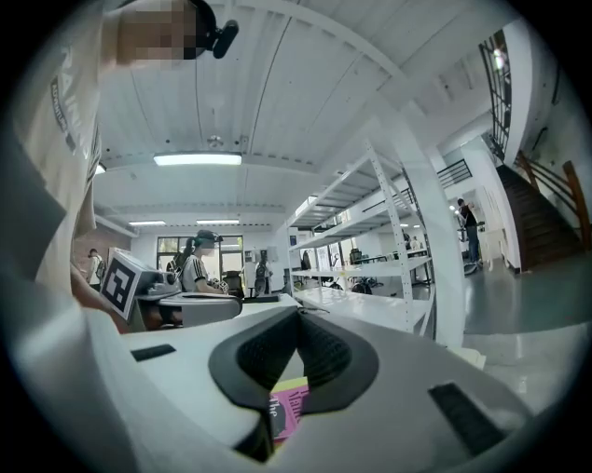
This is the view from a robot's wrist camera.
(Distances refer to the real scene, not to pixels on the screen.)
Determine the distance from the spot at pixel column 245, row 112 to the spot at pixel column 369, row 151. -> I get 1488 millimetres.
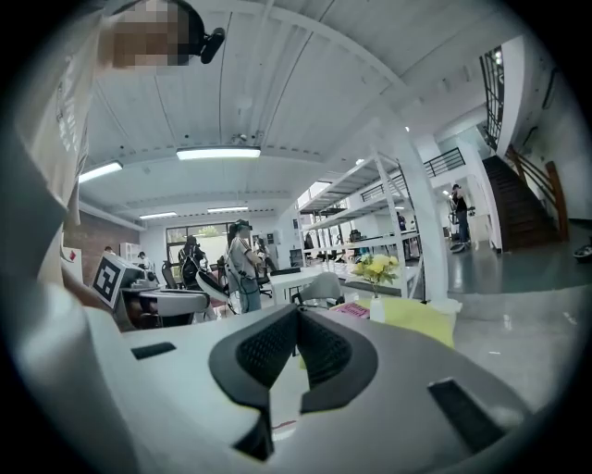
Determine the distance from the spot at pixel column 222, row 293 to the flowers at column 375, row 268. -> I get 1194 millimetres.
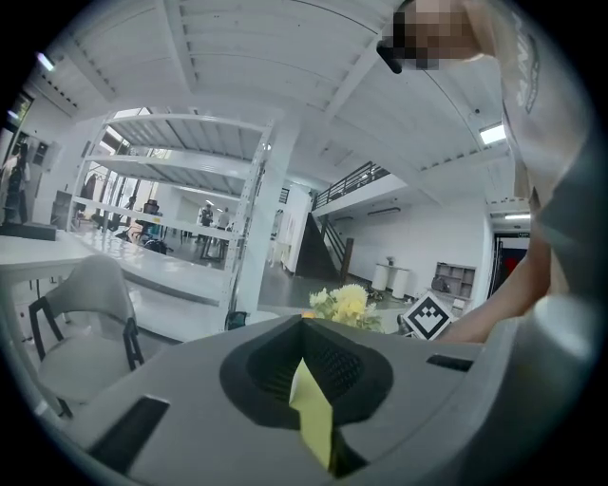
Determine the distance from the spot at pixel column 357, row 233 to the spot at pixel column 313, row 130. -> I get 4402 millimetres.
